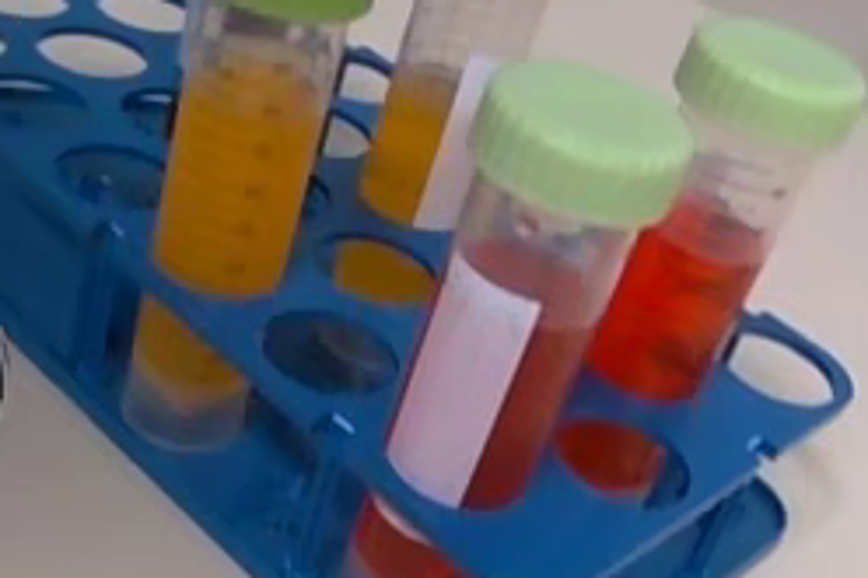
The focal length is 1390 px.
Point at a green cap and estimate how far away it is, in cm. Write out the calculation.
Position in the image: (579, 141)
Endpoints: (484, 105), (676, 182)
Span in pixels = sqrt((676 - 484)^2 + (182 - 105)^2) = 207 px
Physical span ≈ 3.1 cm
Distance from the camera = focal length * physical span / span in pixels = 1390 * 3.1 / 207 = 20.8 cm
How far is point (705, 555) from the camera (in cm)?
30.2
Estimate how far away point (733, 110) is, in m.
0.26
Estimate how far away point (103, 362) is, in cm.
30.9
